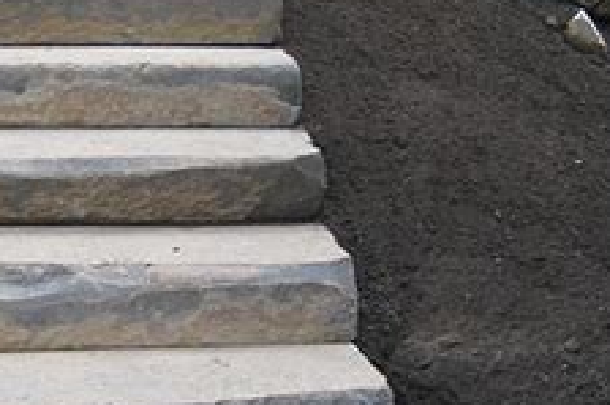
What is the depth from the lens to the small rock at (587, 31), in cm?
346.1
